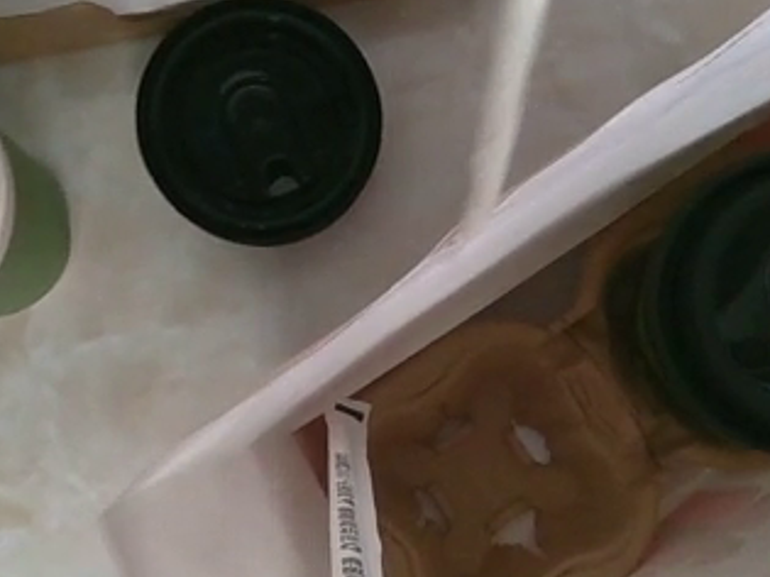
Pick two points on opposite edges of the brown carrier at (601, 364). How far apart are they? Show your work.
Actual size ≈ 9.1 cm
Edge pixels: (539, 273), (678, 477)
Size in the image = √((678 - 539)² + (477 - 273)²) = 247 px
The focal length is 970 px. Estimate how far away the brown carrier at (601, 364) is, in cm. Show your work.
Distance = focal length × actual size / size in the image = 970 × 9.1 / 247 = 35.7 cm
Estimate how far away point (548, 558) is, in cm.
35.2
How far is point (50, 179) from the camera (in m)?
0.368
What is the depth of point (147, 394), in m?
0.390
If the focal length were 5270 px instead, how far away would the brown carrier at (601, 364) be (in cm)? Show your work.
Distance = focal length × actual size / size in the image = 5270 × 9.1 / 247 = 194.2 cm
